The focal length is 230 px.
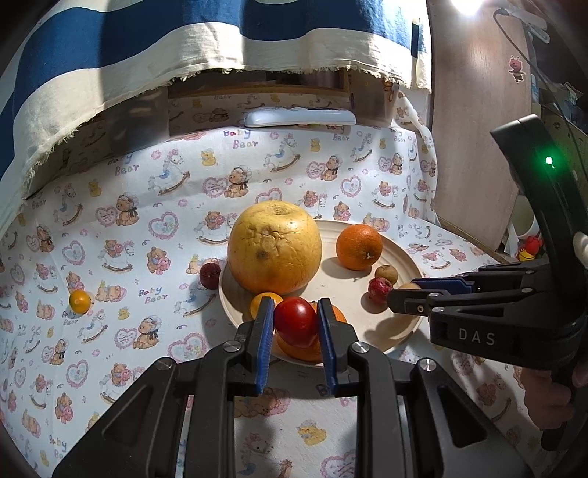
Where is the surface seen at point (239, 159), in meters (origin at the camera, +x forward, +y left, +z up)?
(0.231, 0.059, 0.094)

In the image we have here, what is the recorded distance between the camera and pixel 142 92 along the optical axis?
0.437 feet

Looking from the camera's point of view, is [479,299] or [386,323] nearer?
[479,299]

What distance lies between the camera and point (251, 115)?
22.1 cm

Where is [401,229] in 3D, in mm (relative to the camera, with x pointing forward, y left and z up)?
(368, -193, 27)

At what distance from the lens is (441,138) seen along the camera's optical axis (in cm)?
32.2

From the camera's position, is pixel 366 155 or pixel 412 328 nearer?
pixel 412 328

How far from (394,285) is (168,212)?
257 mm

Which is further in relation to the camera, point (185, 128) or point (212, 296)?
point (185, 128)

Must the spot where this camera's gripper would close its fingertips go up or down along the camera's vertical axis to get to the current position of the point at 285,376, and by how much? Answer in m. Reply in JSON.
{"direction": "down", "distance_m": 0.062}

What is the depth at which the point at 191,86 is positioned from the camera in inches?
10.65

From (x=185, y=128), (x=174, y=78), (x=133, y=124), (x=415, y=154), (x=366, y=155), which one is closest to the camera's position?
(x=174, y=78)

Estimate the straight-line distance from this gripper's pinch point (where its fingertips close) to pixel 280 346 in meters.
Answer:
0.03

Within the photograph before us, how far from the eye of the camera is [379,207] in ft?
1.12

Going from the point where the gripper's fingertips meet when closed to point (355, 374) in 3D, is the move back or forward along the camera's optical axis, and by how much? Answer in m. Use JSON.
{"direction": "back", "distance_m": 0.062}

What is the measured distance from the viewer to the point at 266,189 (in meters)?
0.27

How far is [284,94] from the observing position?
1.095ft

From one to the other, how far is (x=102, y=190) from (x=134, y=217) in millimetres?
50

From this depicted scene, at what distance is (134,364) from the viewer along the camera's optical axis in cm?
14.0

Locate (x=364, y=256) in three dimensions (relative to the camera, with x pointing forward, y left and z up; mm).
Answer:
(217, -71, -11)

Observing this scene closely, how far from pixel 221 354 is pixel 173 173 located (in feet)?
0.65

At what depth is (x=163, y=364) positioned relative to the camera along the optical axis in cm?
6.4

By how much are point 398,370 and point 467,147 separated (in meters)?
0.41

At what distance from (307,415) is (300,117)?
0.29 meters

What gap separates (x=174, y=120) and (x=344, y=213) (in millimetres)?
297

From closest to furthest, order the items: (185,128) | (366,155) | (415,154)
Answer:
(185,128) → (366,155) → (415,154)

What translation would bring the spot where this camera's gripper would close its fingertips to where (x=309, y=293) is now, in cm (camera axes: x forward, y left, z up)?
(8.1, -1.6, -1.1)
